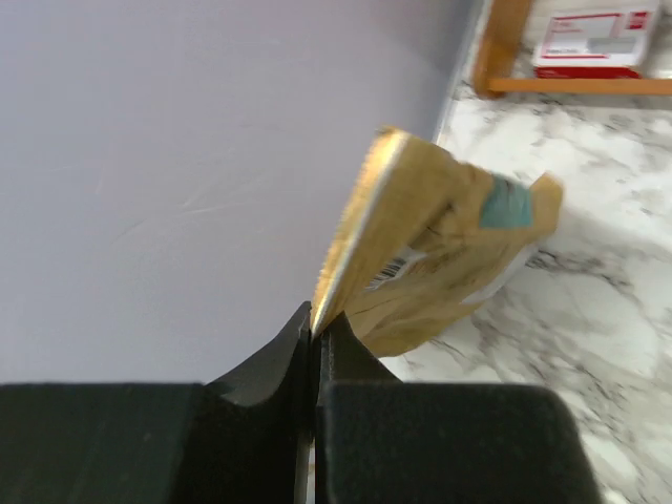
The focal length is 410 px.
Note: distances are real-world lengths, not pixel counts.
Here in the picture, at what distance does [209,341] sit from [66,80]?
0.217m

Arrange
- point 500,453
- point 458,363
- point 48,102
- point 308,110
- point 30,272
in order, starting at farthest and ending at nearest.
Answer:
point 458,363, point 308,110, point 30,272, point 48,102, point 500,453

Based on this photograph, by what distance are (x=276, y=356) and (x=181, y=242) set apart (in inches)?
9.42

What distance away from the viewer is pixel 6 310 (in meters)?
0.254

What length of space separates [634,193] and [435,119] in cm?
20.0

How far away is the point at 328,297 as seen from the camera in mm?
113

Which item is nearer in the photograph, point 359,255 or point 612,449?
point 359,255

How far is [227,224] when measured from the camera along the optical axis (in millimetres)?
322

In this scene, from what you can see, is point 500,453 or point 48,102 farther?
point 48,102

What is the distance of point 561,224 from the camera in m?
0.302

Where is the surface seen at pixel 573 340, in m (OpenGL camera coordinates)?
(0.168, -0.060, -0.292)

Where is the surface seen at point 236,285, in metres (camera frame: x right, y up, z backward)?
(-0.087, -0.023, -0.349)

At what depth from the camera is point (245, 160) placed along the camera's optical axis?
0.310 metres

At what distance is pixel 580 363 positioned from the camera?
0.948ft

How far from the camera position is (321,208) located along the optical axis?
37.2 centimetres

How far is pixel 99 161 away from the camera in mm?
253

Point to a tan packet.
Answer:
[441, 252]

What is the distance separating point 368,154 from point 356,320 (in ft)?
0.841
